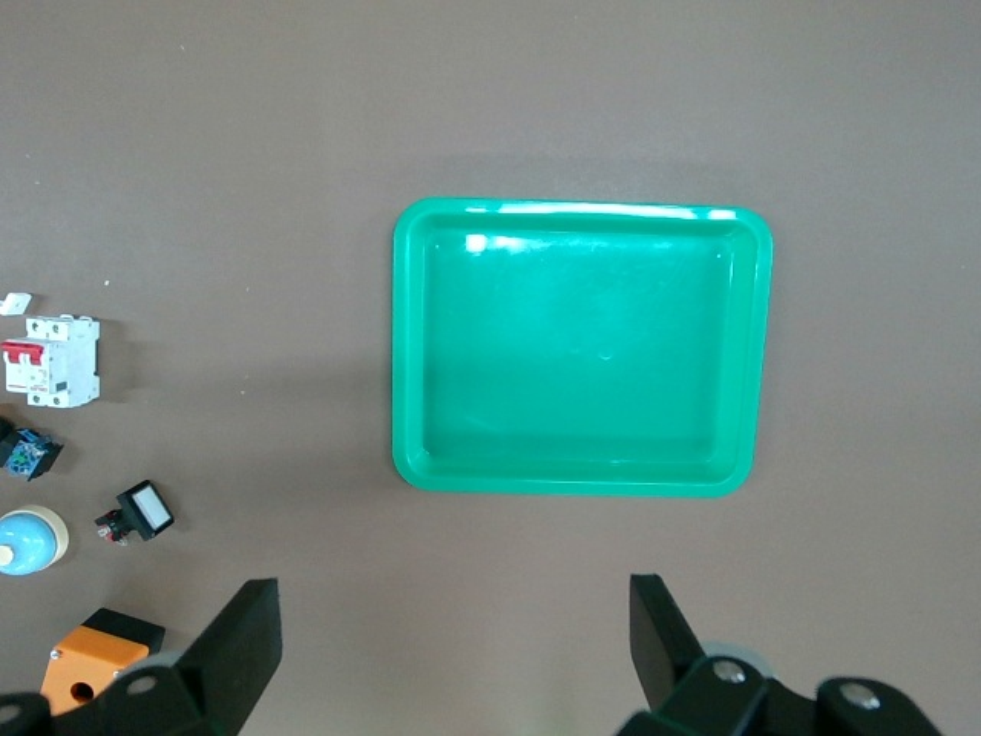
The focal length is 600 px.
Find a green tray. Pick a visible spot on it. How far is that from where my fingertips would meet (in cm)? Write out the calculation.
Where the fingertips would meet: at (455, 586), depth ≈ 16.4 cm
Green tray: at (575, 485), depth ≈ 54.5 cm
Forward = object depth - fingertip depth = 54.5 - 16.4 = 38.1 cm
Right of the fingertips ≈ 8.5 cm
Down from the fingertips ≈ 4.6 cm
Total distance = √(forward² + right² + down²) = √(38.1² + 8.5² + 4.6²) = 39.3 cm
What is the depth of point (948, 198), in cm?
52.9
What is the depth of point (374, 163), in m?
0.526
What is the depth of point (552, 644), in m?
0.596
